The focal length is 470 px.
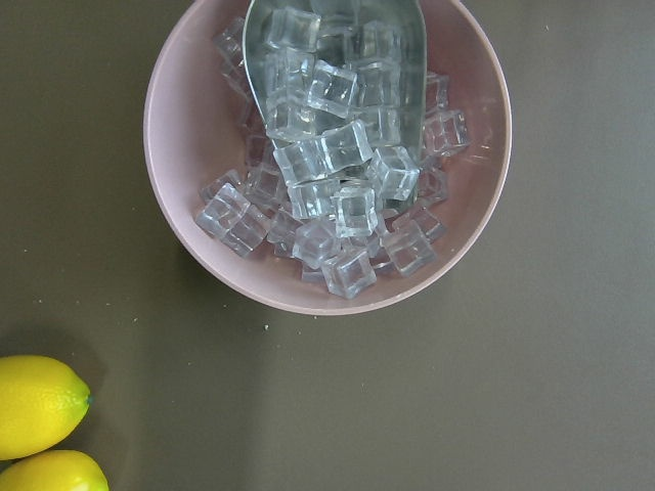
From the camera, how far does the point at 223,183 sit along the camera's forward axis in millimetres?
302

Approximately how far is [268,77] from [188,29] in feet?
0.164

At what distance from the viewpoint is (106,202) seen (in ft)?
1.176

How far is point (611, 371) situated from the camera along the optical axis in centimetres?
35.9

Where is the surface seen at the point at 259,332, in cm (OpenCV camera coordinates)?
(-5.3, 6.8, 36.1)

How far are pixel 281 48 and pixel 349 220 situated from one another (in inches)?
4.10

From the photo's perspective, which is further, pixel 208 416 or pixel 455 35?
pixel 208 416

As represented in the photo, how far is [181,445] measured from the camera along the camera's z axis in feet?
1.193

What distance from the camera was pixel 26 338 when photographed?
361 mm

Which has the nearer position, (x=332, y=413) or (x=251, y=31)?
(x=251, y=31)

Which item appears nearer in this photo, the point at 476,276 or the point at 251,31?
the point at 251,31

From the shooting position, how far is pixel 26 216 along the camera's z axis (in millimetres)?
359

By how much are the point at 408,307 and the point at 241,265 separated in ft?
0.454

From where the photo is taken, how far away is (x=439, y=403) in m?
0.361

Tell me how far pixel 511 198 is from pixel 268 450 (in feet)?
0.872

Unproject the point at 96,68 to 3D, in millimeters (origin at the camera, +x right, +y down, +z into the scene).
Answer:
(-174, -132, 355)

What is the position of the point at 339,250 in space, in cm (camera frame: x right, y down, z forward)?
(0.6, 0.4, 28.0)

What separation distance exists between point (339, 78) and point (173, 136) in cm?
10.4

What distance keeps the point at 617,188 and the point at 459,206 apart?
0.149 m

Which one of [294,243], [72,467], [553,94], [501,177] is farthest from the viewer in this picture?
[553,94]

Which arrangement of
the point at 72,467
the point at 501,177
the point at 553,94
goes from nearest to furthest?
the point at 501,177
the point at 72,467
the point at 553,94

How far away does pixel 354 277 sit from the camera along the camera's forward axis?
0.280m

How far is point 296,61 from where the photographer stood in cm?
26.6
